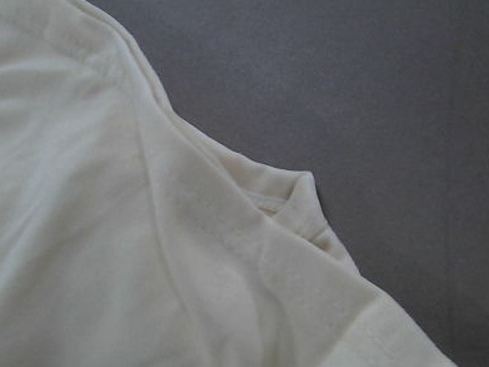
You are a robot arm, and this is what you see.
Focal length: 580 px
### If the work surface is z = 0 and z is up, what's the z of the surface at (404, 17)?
0 millimeters

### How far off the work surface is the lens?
189 millimeters

